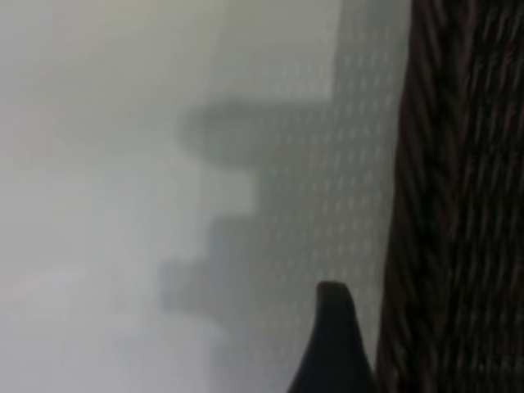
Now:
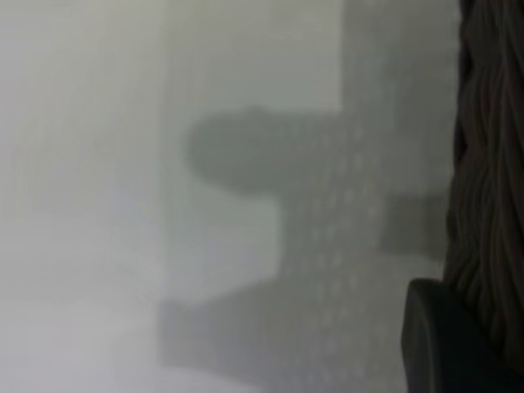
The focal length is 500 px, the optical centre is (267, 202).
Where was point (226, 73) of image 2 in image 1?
out of view
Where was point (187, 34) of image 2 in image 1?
out of view
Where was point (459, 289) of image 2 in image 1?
on the gripper
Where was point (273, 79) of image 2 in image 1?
out of view
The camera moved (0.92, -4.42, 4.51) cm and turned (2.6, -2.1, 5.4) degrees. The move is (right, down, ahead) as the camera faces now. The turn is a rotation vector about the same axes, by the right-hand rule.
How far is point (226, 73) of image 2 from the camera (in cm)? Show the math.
Match in image 1: out of view, so can't triangulate
Depth ≈ 20.2 cm
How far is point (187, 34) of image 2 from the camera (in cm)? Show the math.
Match in image 1: out of view, so can't triangulate
Depth ≈ 20.4 cm
